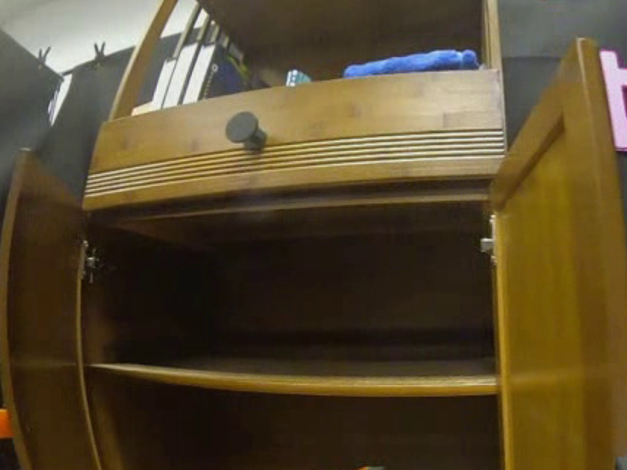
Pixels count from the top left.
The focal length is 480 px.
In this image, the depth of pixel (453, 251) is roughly seventy-seven centimetres.
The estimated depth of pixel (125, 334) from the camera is sixty-eight centimetres.
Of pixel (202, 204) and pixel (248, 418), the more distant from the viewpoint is pixel (248, 418).
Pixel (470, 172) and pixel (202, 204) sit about thirty-two centimetres from each other.
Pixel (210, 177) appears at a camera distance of fifty-seven centimetres.
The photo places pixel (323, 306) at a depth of eighty-four centimetres.
